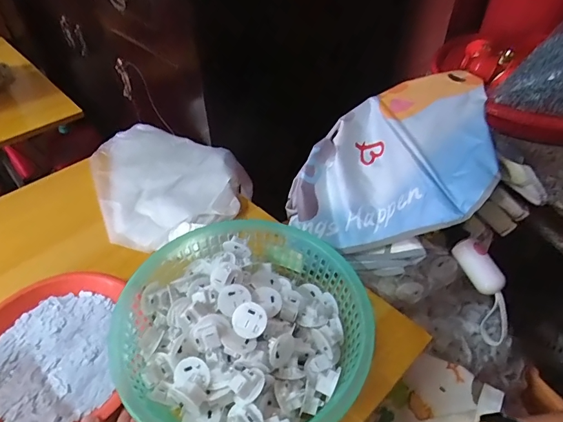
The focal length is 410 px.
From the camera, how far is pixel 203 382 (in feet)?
1.172

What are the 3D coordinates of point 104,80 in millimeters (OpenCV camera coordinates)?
(-526, -388, 1218)

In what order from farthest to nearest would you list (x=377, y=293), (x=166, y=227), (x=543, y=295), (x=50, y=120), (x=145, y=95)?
(x=543, y=295) > (x=50, y=120) > (x=145, y=95) > (x=166, y=227) > (x=377, y=293)

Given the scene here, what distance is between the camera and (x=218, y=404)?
354mm

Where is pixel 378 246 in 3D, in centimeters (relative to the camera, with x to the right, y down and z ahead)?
(11.0, 4.0, 46.4)

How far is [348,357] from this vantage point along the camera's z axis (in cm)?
39.1

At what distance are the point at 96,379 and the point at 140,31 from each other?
575 millimetres

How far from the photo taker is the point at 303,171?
50.9 centimetres

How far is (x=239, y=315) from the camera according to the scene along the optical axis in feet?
1.268

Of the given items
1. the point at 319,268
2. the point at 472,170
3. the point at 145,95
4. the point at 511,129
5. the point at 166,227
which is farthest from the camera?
the point at 145,95

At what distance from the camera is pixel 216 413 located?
1.141 ft

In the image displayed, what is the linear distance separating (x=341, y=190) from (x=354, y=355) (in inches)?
7.76

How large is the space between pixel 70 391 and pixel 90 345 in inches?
1.93

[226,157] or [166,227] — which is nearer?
[166,227]

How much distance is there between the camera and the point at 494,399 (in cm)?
48.7

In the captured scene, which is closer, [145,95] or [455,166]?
[455,166]

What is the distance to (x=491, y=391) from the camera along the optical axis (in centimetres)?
49.4

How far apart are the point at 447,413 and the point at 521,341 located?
1.834 ft

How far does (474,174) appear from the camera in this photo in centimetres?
41.7

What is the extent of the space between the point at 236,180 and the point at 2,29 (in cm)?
161.7

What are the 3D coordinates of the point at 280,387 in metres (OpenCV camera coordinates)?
(-0.001, 0.160, 0.370)

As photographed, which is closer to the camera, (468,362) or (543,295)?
(468,362)

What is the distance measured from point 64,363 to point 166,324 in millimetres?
119
